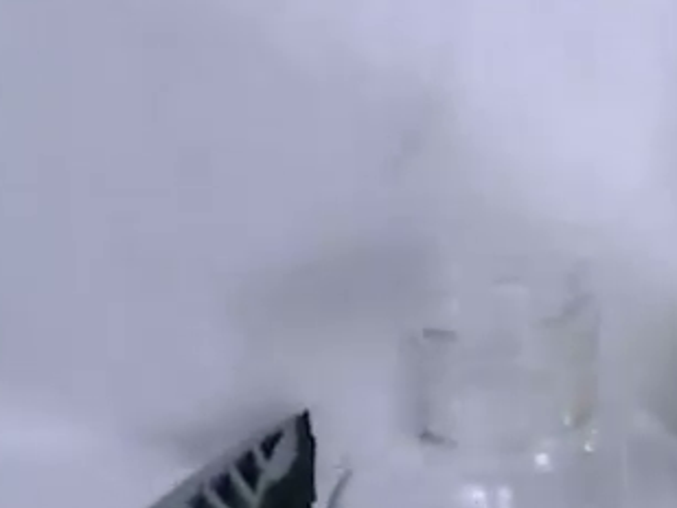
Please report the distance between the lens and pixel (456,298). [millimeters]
Around 112 millimeters
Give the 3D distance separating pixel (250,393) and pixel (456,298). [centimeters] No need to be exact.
Around 3 centimeters
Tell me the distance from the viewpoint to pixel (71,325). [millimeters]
Around 117 millimeters
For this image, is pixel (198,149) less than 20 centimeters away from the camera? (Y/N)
Y
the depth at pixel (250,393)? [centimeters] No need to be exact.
Around 12 centimeters
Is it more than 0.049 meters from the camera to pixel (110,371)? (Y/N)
Y
